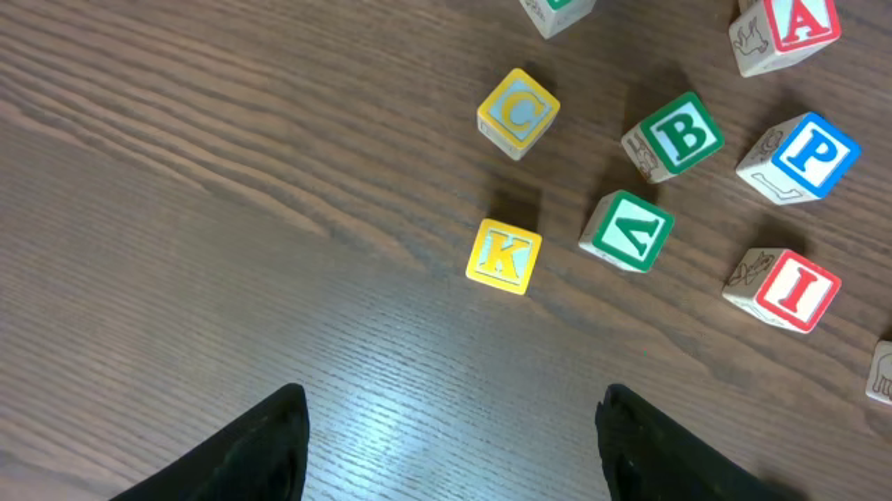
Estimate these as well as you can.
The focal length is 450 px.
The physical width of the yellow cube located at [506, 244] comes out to 2.9 cm.
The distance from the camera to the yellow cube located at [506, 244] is 21.6 cm.
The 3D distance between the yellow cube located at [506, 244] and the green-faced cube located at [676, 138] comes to 9.4 cm.
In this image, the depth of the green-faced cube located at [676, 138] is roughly 21.1 cm.
